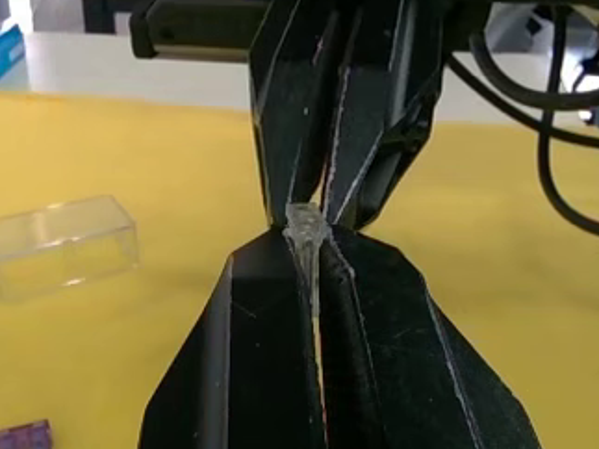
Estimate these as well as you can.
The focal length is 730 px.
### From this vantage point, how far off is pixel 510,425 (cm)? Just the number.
6.9

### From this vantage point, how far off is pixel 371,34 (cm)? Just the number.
13.4

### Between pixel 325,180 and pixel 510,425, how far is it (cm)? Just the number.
5.5

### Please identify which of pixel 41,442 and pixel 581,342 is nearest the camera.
pixel 41,442

